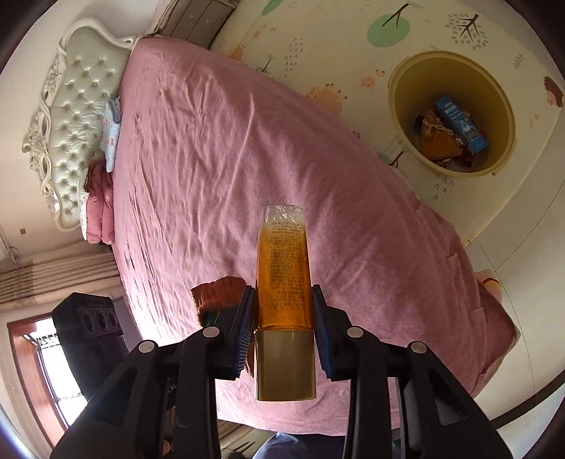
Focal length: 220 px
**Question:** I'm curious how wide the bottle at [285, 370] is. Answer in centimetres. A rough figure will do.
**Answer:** ~3 cm

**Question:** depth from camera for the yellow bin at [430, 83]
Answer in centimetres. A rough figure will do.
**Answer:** ~33 cm

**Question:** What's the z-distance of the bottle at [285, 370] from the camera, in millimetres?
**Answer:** ~88 mm

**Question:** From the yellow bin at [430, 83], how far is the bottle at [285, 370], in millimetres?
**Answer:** ~625 mm

